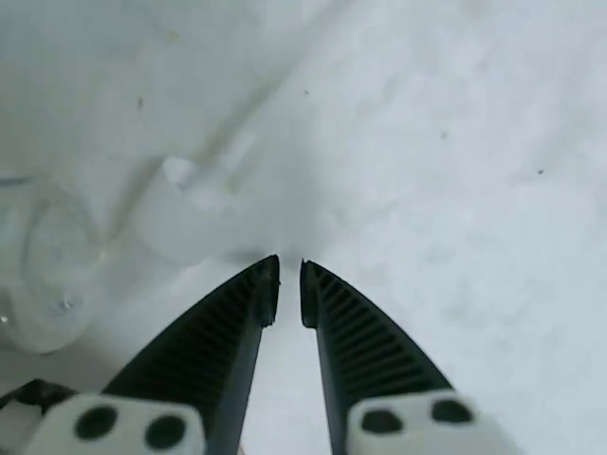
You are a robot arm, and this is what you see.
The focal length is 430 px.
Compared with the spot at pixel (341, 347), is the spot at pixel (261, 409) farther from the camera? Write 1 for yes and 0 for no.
1
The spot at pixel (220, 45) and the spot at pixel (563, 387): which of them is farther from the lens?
The spot at pixel (563, 387)
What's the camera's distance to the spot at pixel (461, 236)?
13.3 centimetres
